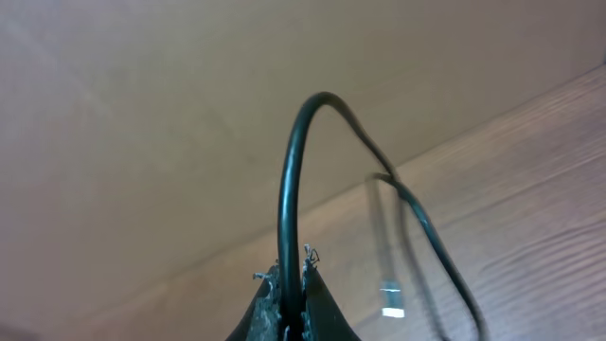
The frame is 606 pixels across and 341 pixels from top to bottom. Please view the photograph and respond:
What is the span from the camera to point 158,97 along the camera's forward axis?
0.475 m

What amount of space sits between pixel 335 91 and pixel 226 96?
181mm

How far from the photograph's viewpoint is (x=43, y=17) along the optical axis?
15.11 inches

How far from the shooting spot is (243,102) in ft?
1.661

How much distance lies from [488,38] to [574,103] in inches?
8.16

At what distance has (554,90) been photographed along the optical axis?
1.918ft

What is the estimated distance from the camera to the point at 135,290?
2.530ft

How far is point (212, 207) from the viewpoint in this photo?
0.642 meters

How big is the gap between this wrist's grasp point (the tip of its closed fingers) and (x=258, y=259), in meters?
0.606

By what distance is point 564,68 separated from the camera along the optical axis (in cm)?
57.6

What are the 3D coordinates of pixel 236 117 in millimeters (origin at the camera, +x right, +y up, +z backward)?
(-108, 86, -521)

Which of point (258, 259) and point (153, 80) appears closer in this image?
point (153, 80)

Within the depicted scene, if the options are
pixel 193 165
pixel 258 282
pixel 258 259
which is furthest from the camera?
pixel 258 259

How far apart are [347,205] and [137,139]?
0.415m

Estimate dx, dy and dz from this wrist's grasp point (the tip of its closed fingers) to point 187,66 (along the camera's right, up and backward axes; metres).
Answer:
(-0.167, 0.186, -0.359)

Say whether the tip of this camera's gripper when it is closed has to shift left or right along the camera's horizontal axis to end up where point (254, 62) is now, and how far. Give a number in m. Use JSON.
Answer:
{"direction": "left", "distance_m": 0.070}

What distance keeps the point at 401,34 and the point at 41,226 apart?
2.448 feet

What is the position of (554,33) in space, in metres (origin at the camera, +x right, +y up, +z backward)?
(0.440, 0.234, -0.527)

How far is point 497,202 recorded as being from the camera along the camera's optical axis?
0.501 m

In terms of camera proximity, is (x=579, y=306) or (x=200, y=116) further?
(x=200, y=116)

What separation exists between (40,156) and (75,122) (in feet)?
0.313

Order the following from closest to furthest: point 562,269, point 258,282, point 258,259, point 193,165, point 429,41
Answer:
point 562,269 → point 429,41 → point 193,165 → point 258,282 → point 258,259

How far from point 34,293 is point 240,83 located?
711mm

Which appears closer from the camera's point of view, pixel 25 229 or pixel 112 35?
pixel 112 35

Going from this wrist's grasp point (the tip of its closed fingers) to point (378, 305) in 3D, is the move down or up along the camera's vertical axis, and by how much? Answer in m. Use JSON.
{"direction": "down", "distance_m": 0.183}

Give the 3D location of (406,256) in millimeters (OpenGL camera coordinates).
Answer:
(180, -147, -517)

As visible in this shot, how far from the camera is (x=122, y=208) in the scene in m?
0.601
